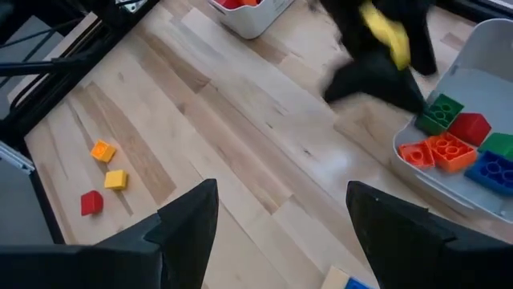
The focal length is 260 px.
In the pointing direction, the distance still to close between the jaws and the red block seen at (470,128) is 20.3 centimeters.
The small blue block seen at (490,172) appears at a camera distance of 28.9 centimeters.
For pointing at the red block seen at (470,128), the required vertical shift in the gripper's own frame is down.
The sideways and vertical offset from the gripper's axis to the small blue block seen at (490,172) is 24.8 centimeters right and 7.3 centimeters down.
